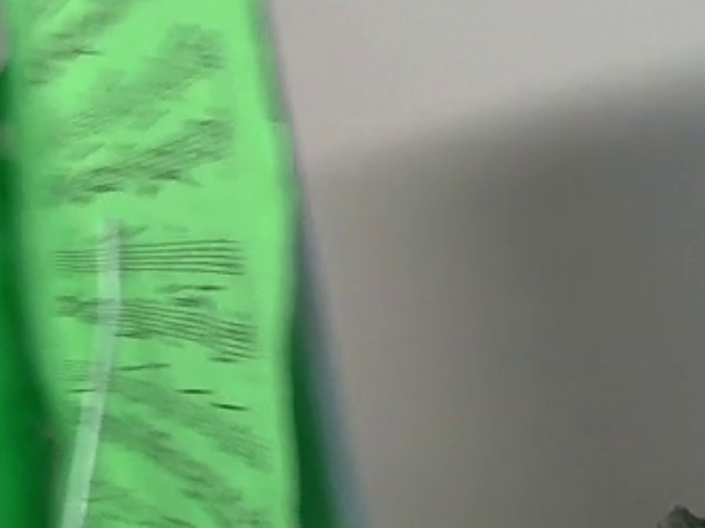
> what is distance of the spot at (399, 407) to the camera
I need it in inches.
The depth is 32.0 inches.
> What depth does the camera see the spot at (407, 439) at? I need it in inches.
About 32.1 inches from the camera.
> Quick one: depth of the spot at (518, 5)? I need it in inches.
25.4 inches or so.
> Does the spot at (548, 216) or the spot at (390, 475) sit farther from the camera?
That would be the spot at (390, 475).
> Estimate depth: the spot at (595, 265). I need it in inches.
Looks like 25.3 inches.
